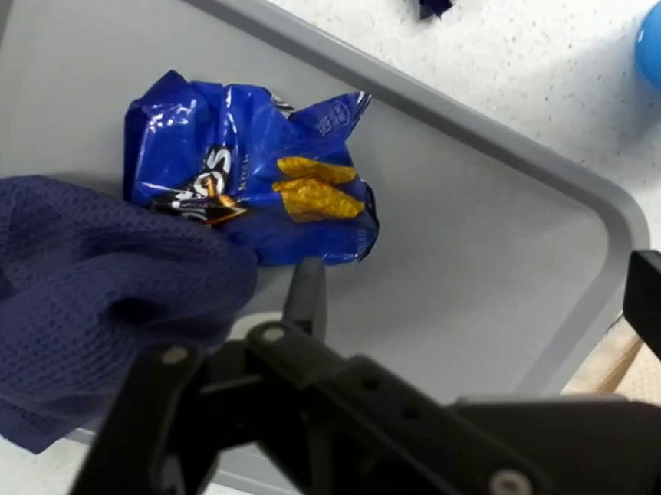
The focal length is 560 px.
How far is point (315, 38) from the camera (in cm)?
29.3
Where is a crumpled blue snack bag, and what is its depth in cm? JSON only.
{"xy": [219, 158], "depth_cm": 26.9}
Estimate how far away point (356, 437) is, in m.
0.086
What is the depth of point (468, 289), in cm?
36.6
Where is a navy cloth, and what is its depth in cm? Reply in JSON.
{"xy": [52, 287], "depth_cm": 23.6}
